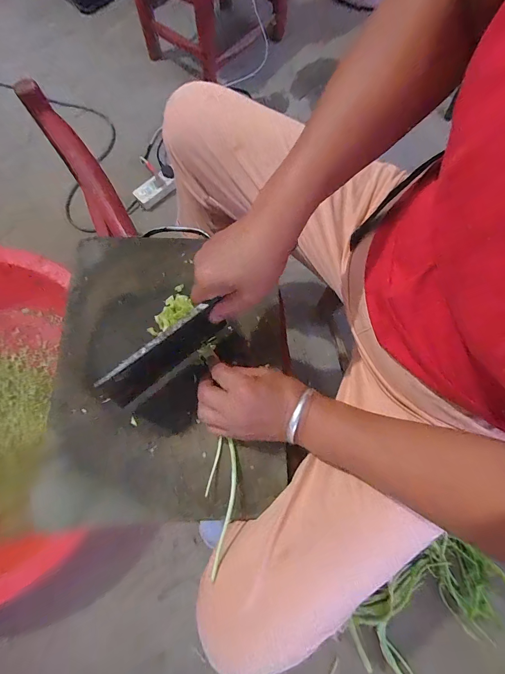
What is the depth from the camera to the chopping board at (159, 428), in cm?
40.9
